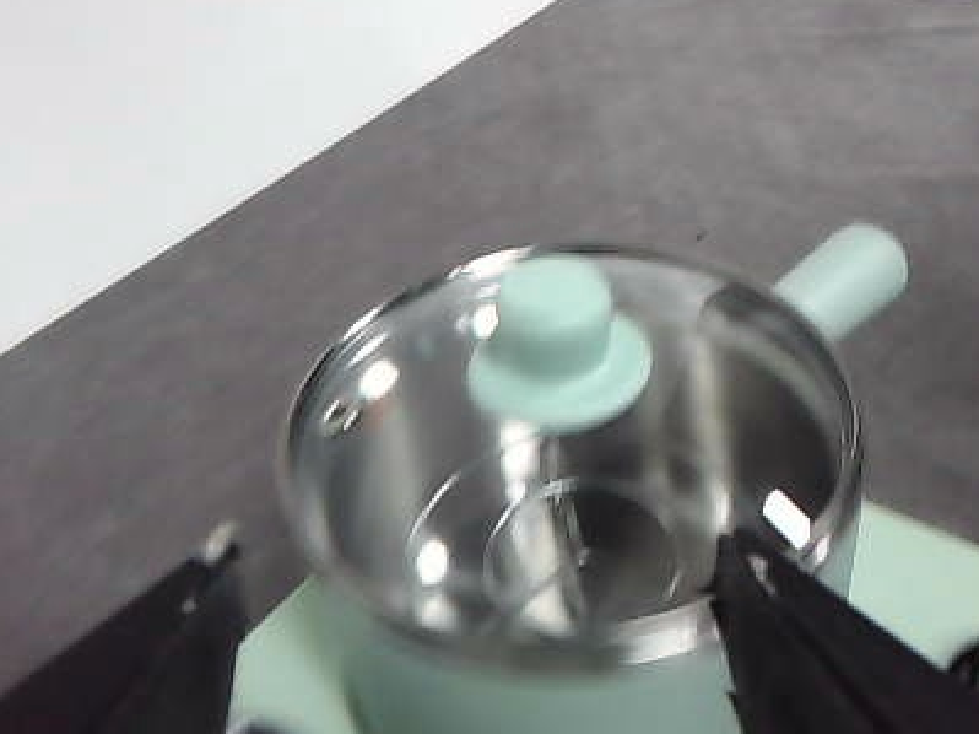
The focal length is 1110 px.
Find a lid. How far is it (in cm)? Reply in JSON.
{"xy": [469, 497], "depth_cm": 36.4}
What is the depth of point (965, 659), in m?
0.33
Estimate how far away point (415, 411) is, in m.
0.36
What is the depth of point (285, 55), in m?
0.74
